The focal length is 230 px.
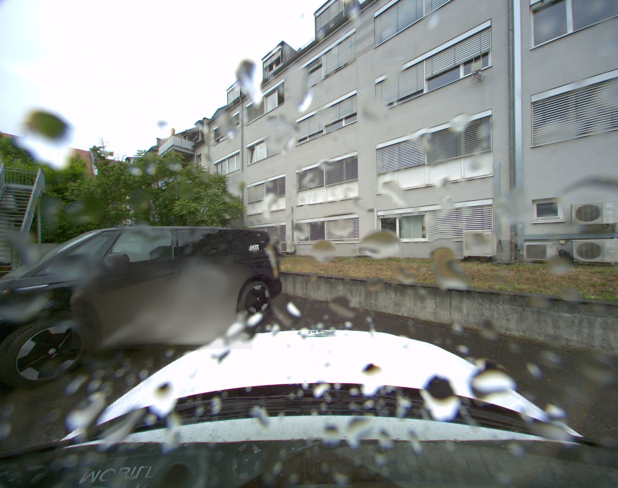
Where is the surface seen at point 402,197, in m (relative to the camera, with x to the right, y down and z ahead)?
(3.85, -1.94, 10.01)

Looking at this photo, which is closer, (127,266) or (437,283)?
(127,266)

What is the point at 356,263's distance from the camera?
8.67 m

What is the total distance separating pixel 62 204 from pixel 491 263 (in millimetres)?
22484

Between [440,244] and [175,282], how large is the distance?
29.6 ft

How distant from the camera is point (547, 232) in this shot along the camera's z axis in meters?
7.12

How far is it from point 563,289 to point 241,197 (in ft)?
58.5

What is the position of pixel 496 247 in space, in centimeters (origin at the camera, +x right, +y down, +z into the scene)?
(626, 18, 791)

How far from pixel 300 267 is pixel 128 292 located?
4682mm

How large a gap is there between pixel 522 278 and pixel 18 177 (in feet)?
76.4

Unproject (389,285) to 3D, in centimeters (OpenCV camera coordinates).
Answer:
(157, 87, 479)

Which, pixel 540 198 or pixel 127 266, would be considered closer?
pixel 127 266

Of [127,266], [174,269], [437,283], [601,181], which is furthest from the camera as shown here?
[601,181]

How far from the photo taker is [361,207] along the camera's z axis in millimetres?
11273

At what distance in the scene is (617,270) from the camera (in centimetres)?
510

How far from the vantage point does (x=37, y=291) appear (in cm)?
267

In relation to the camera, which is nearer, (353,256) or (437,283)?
(437,283)

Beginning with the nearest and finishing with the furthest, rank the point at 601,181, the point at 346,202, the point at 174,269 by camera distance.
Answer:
1. the point at 174,269
2. the point at 601,181
3. the point at 346,202

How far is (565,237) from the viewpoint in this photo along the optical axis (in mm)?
6828

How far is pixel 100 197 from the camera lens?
12.4 metres

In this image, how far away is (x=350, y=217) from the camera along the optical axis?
11723 mm

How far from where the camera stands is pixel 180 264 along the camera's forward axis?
383 cm

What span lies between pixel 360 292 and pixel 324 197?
8.49 metres
